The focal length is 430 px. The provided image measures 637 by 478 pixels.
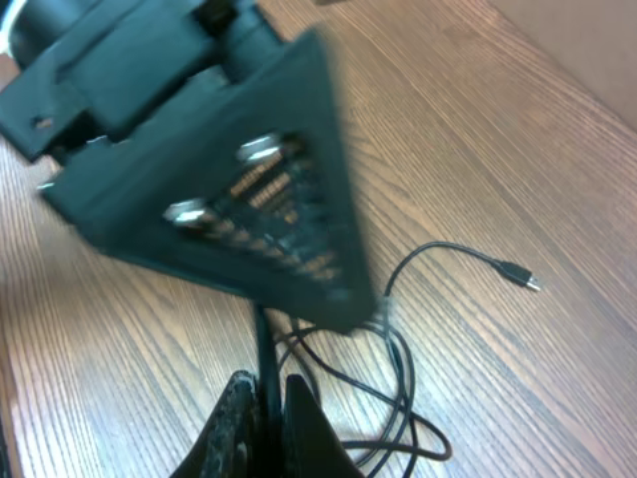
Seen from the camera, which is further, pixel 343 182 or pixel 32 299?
pixel 32 299

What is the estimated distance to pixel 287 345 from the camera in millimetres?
428

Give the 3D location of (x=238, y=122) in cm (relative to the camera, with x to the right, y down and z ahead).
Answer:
(-1.7, -2.5, 9.1)

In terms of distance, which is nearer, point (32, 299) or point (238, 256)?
point (238, 256)

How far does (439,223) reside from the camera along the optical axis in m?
0.47

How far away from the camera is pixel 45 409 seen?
1.347 ft

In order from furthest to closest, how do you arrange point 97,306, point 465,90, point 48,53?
1. point 465,90
2. point 97,306
3. point 48,53

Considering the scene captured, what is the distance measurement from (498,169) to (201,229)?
45.9 centimetres

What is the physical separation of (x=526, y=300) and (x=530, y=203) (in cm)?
10.8

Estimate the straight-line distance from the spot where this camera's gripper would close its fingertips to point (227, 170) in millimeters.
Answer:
51

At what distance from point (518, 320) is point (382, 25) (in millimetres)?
416

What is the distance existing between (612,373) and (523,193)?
191mm

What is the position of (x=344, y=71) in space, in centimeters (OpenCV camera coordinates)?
(3.3, -21.9, 56.5)

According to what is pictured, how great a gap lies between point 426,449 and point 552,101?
416 mm

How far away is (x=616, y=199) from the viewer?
1.563 feet

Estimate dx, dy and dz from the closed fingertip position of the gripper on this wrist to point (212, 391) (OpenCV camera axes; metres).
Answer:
(-0.095, 0.114, 0.318)

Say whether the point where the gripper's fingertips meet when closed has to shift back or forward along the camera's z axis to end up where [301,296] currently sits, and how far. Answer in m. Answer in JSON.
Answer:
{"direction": "forward", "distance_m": 0.026}

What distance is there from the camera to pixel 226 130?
0.09 m

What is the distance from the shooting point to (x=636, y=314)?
16.89 inches

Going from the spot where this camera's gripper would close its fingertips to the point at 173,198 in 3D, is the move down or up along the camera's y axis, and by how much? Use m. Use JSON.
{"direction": "up", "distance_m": 0.043}

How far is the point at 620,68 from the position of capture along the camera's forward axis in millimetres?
490

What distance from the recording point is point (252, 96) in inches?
3.50

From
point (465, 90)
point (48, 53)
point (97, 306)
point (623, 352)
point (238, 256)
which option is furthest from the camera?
point (465, 90)

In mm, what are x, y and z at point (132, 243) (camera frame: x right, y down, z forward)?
(-43, 1, 95)

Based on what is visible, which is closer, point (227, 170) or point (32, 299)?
point (227, 170)

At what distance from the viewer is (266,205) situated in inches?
4.34

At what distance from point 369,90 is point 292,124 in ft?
1.60
